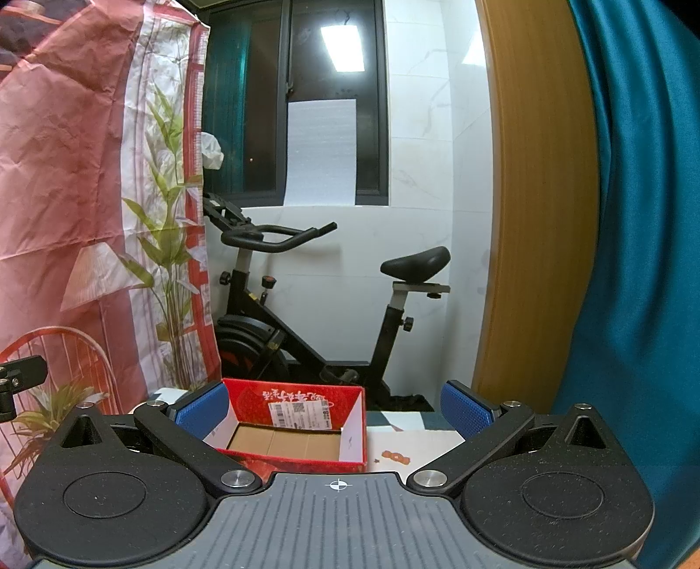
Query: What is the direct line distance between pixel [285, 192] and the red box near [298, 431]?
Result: 45.1 inches
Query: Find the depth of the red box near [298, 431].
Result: 26.7 inches
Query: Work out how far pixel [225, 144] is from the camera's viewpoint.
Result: 58.7 inches
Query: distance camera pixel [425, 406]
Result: 55.8 inches
